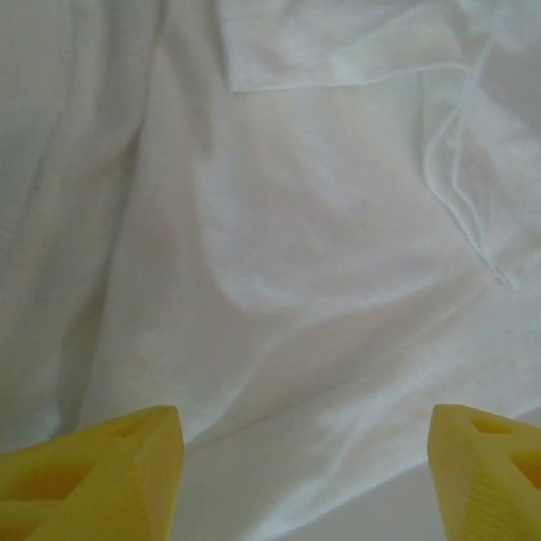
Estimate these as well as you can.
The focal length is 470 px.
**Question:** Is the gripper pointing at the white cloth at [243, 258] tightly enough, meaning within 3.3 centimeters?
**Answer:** Yep

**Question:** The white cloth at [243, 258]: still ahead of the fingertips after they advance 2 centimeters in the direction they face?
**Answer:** Yep

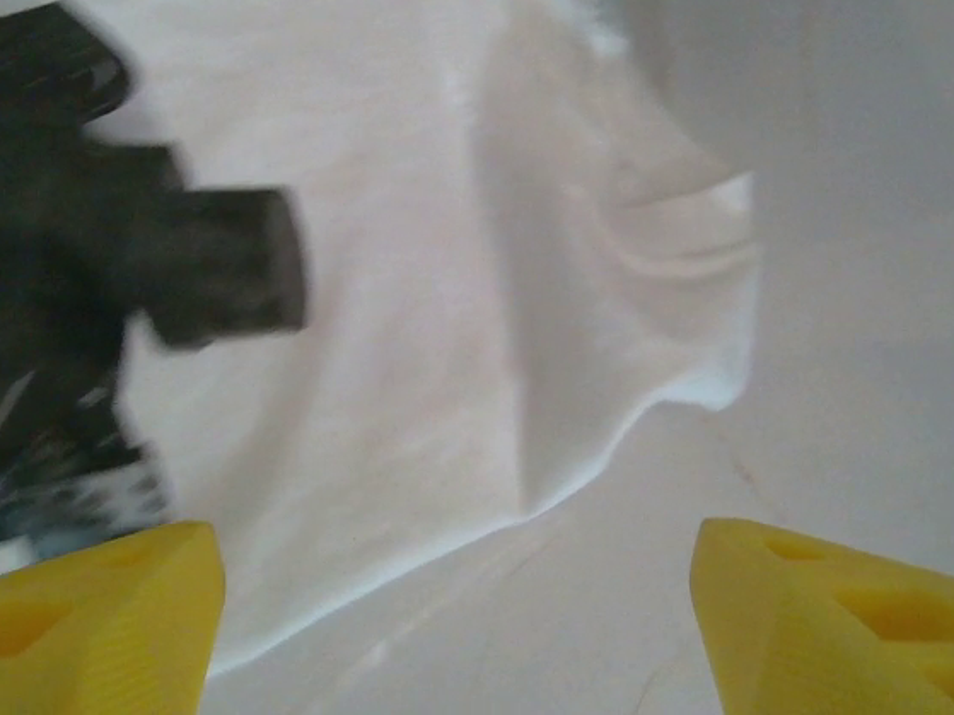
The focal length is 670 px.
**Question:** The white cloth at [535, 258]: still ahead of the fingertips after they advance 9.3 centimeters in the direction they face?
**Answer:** Yep

